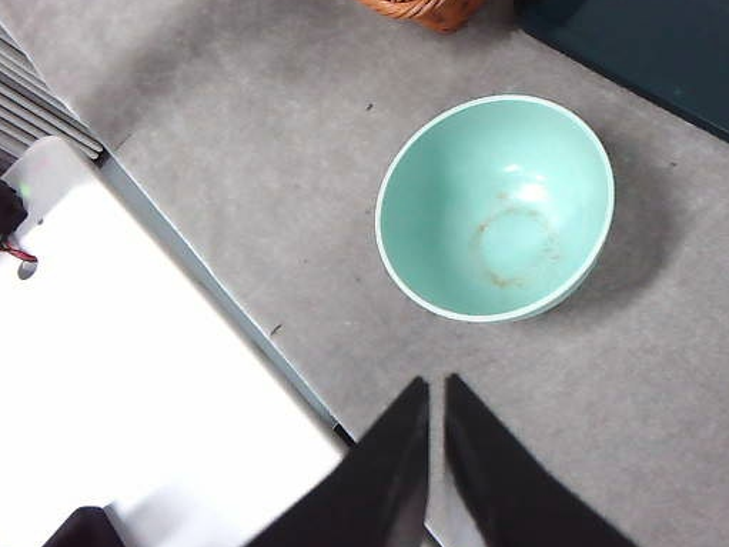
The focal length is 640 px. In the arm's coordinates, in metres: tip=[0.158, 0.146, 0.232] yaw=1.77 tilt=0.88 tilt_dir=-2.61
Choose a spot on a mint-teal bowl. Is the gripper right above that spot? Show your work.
Mint-teal bowl: pixel (494, 214)
Spot straight below the gripper: (599, 489)
Gap right in the image ~ -0.042 m
Gap up in the image ~ 0.148 m
Image right, in the arm's axes = (cos(yaw), sin(yaw)) = (cos(1.77), sin(1.77)) = (-0.198, 0.980)
Image up, in the arm's axes = (-sin(yaw), cos(yaw)) = (-0.980, -0.198)
Move = gap right * image right + gap up * image up = -0.042 * (-0.198, 0.980) + 0.148 * (-0.980, -0.198) = (-0.137, -0.070) m
Target = tip + move = (0.158, 0.146) + (-0.137, -0.070) = (0.021, 0.076) m
Distance to move = sqrt((-0.137)**2 + (-0.070)**2) = 0.154 m
Lined up (within 0.02 m)? 0.154 >= 0.02, so no
